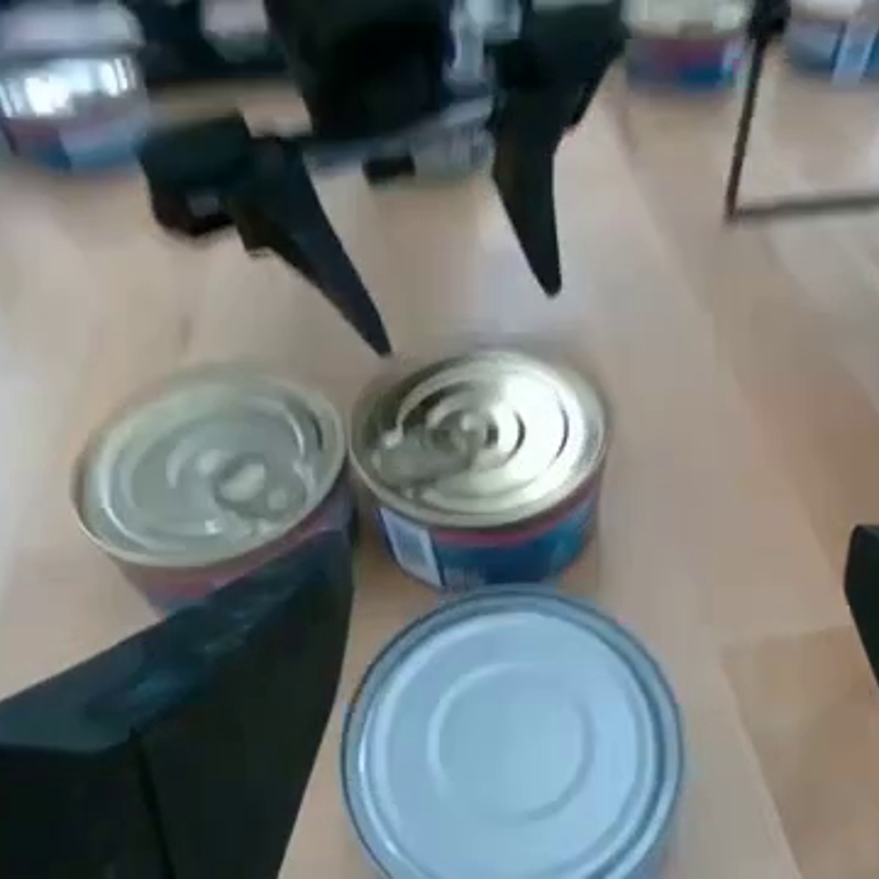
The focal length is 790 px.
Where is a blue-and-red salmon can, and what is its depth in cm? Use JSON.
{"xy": [211, 484], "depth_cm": 25.8}
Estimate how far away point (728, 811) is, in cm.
21.3
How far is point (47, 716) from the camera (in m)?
0.060
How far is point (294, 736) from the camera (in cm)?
8.7
